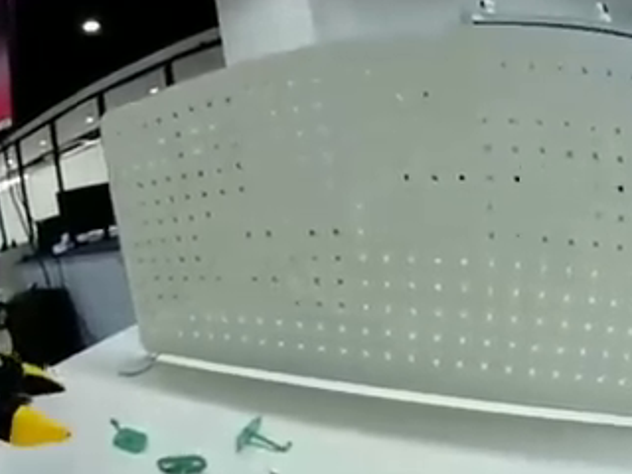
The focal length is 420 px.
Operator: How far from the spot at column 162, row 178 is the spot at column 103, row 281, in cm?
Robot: approx. 195.6 cm
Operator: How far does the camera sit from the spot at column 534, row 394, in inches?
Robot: approx. 14.3 in
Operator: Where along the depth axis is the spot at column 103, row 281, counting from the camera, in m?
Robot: approx. 2.145 m
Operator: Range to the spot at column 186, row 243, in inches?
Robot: approx. 19.7 in
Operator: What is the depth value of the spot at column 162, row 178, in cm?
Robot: approx. 49.6 cm
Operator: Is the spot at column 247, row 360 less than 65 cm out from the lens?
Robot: yes
